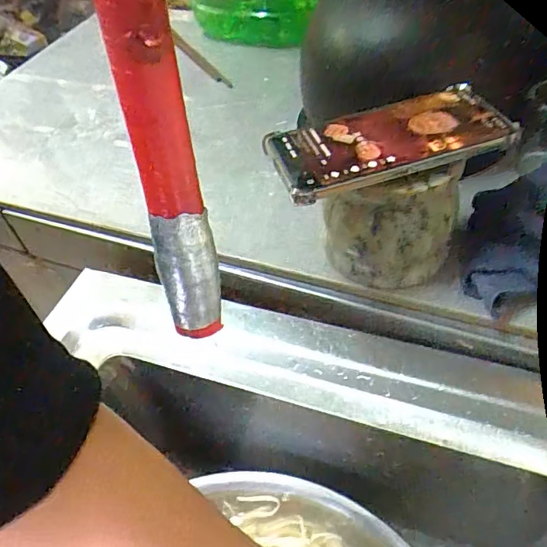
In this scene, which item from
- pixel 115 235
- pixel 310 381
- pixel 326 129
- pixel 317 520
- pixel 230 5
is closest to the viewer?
pixel 326 129

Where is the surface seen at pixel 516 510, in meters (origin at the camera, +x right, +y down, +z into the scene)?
(0.222, 0.216, 0.453)

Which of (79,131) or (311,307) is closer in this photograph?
(311,307)

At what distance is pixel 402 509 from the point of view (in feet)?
1.59

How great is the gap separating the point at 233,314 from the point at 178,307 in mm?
265

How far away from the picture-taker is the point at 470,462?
43.8 centimetres

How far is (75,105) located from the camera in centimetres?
233.6

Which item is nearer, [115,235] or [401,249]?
[401,249]

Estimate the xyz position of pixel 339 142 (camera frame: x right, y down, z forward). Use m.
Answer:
(0.048, -0.095, 0.358)

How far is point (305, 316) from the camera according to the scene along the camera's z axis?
43.6 centimetres

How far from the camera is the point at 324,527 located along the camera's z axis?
1.464 ft

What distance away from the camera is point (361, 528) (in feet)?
1.43

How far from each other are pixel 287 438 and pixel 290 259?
0.559 feet

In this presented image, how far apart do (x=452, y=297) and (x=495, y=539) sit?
0.26m

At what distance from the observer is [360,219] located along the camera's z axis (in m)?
0.38

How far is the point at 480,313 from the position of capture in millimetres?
386

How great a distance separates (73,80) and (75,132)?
0.36 meters

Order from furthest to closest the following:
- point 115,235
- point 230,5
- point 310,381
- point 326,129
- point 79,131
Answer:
point 79,131
point 230,5
point 115,235
point 310,381
point 326,129

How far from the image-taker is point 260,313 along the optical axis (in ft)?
1.47

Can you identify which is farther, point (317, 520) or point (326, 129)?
point (317, 520)

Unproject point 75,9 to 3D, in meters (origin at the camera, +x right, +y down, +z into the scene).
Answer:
(-0.687, -0.916, 1.722)

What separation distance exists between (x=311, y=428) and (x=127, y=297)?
0.698 ft

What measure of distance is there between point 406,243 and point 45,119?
256.3 centimetres
